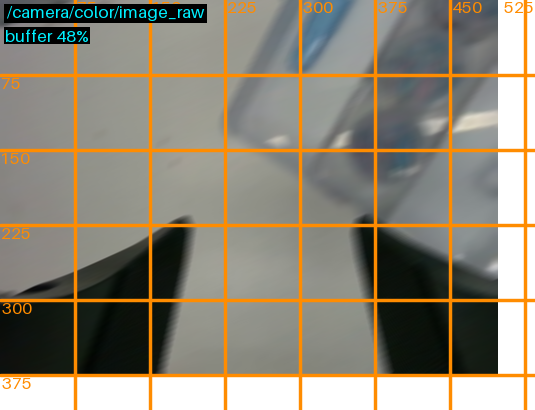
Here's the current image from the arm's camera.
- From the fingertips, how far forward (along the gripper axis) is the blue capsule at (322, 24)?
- About 213 mm.
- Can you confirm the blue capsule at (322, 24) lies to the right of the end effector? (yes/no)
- Yes.
